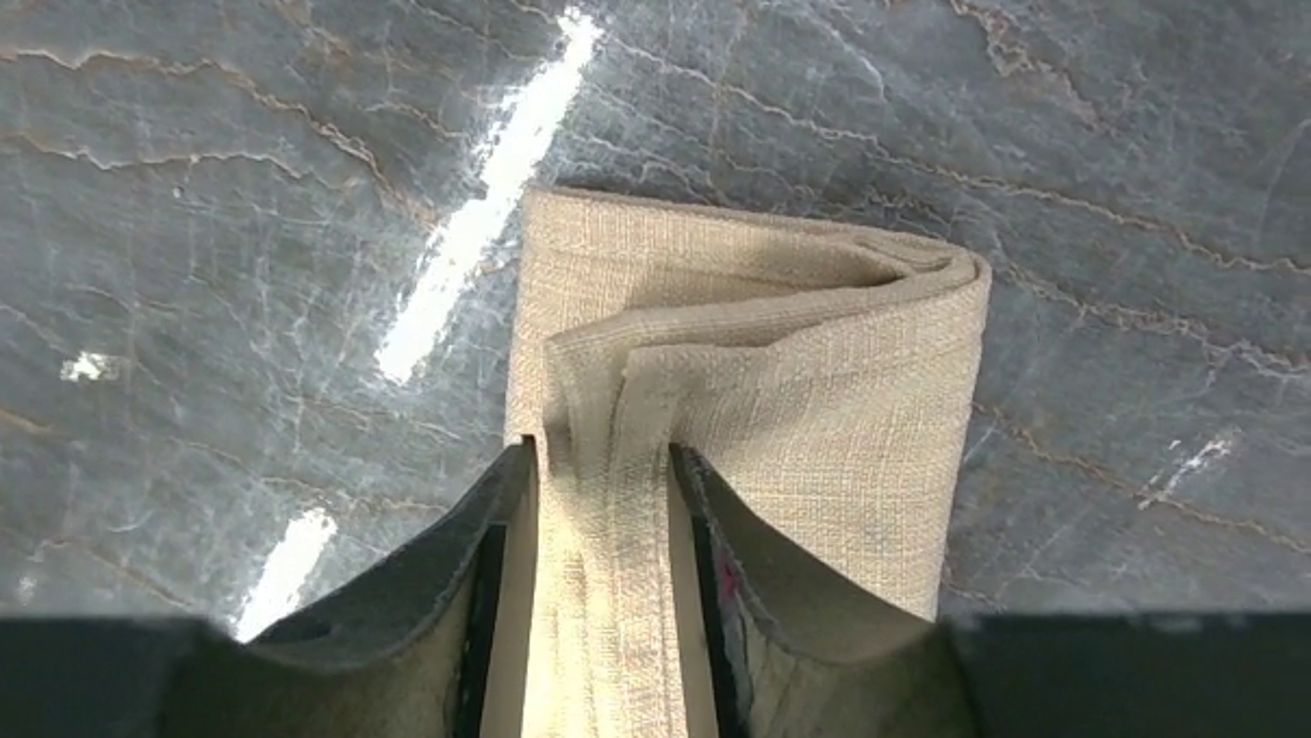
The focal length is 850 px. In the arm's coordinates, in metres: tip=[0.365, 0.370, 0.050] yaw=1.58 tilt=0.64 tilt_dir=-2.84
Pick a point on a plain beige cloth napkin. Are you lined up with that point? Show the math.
Plain beige cloth napkin: pixel (802, 350)
Where the gripper would land if it went straight down: (605, 458)
Gap right in the picture ≈ 0.033 m
Gap up in the picture ≈ 0.021 m
Picture right, in the arm's axes = (cos(yaw), sin(yaw)) = (cos(1.58), sin(1.58)) = (-0.009, 1.000)
Picture up, in the arm's axes = (-sin(yaw), cos(yaw)) = (-1.000, -0.009)
Move = gap right · picture right + gap up · picture up = 0.033 · (-0.009, 1.000) + 0.021 · (-1.000, -0.009) = (-0.021, 0.033) m
Target = tip + move = (0.365, 0.370) + (-0.021, 0.033) = (0.344, 0.403) m
Length of the move = √((-0.021)² + 0.033²) = 0.039 m
Lined up (within 0.02 m)? 0.039 ≥ 0.02, so no
